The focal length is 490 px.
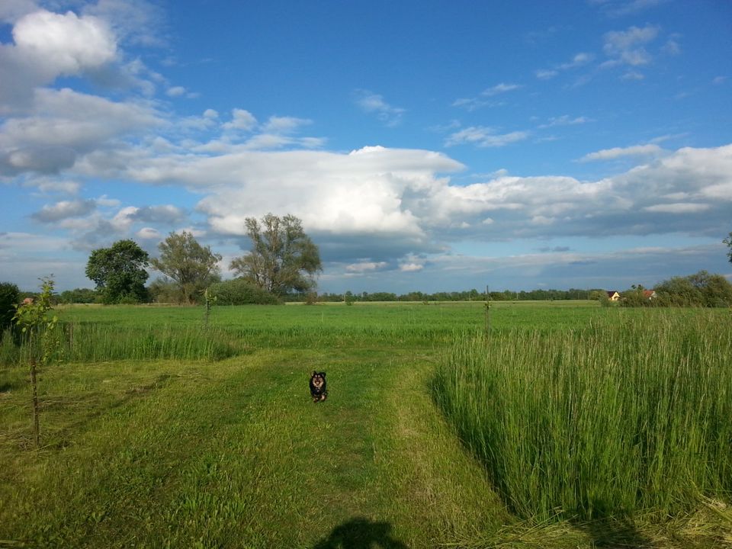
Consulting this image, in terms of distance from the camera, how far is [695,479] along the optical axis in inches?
177

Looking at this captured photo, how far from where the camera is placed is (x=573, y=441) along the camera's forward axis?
14.9 feet

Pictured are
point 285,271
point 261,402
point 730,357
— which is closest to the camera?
point 730,357

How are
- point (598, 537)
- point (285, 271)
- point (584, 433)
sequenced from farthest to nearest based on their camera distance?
point (285, 271) > point (584, 433) > point (598, 537)

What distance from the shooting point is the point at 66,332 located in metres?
15.4

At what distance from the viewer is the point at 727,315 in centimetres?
1098

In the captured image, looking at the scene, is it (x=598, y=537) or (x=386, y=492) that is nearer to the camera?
(x=598, y=537)

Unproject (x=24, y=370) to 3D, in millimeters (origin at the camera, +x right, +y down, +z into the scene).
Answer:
(-8545, 2391, 12195)

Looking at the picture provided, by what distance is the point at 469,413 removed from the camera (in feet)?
21.0

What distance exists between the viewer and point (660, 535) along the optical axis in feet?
12.8

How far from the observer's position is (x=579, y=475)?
4.42 m

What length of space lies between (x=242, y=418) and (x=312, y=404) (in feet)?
4.91

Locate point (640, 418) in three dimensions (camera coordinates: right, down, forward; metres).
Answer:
(2.82, 1.48, 5.03)

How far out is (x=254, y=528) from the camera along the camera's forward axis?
159 inches

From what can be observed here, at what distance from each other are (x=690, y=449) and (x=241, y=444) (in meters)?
4.88

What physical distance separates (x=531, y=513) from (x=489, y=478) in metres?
0.90

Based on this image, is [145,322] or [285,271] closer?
[145,322]

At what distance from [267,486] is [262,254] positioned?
225 ft

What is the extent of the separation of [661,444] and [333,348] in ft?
47.9

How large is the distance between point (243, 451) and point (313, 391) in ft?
9.42

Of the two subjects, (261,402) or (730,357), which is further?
(261,402)

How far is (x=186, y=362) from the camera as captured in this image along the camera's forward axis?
559 inches

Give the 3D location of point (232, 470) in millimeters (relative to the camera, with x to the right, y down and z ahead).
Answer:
(-1428, 2095, 5207)
